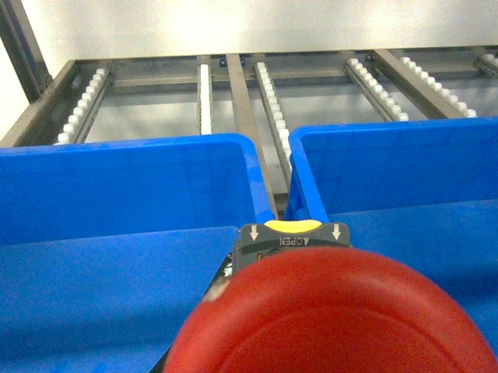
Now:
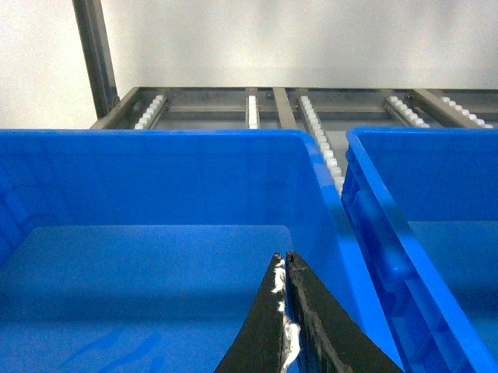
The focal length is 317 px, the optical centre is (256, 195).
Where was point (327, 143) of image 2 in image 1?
[283, 120]
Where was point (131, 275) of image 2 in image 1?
[73, 298]
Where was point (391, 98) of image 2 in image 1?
[351, 60]
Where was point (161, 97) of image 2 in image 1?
[102, 71]
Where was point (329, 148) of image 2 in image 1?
[285, 126]
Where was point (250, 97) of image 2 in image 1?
[203, 66]
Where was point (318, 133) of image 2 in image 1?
[274, 108]
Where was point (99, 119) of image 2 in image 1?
[31, 103]
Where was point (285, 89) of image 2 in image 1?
[239, 56]
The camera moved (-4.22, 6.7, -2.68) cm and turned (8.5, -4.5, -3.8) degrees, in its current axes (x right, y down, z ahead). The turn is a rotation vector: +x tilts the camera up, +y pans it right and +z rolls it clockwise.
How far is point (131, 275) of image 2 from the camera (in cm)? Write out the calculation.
In image 1: (73, 298)
Lens distortion: small
Without the rotation = (73, 298) rotated by (-8.5, 4.5, 3.8) degrees = (88, 335)
Disparity in y = 335 - 275 = 60 px
Pixels from centre = 335 - 195 = 140 px
Depth = (focal length * move down - pixels from centre * move ahead) / disparity = (317 * 6.7 - 140 * (-2.68)) / 60 = (2123.9 - (-375.2)) / 60 = 2499.1 / 60 = 41.7 cm
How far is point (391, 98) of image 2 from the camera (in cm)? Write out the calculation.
In image 1: (351, 60)
Lens distortion: small
Without the rotation = (351, 60) rotated by (-8.5, 4.5, 3.8) degrees = (381, 117)
Disparity in y = 117 - 98 = 19 px
Pixels from centre = 117 - 195 = -78 px
Depth = (focal length * move down - pixels from centre * move ahead) / disparity = (317 * 6.7 - (-78) * (-2.68)) / 19 = (2123.9 - 209.04) / 19 = 1914.86 / 19 = 100.8 cm
